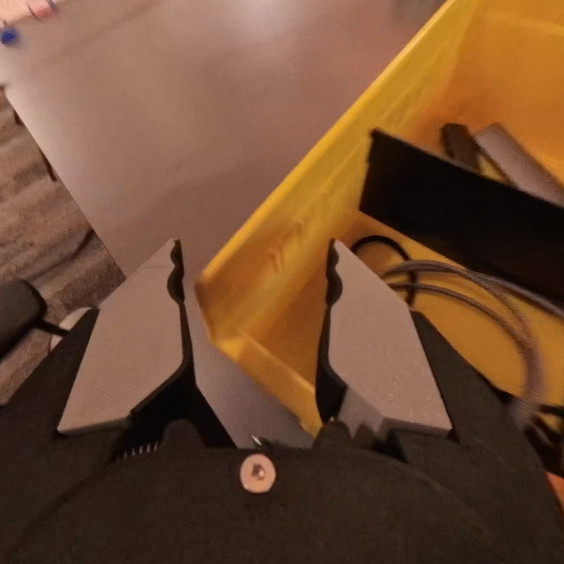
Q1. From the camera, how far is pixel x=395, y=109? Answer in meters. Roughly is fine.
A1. 0.19

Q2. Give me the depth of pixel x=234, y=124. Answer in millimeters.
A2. 296

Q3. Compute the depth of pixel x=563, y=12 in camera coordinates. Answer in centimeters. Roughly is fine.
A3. 19

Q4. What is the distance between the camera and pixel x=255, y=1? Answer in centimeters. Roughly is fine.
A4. 38

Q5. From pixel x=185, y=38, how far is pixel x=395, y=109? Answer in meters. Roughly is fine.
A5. 0.33

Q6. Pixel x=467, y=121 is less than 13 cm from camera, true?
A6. no

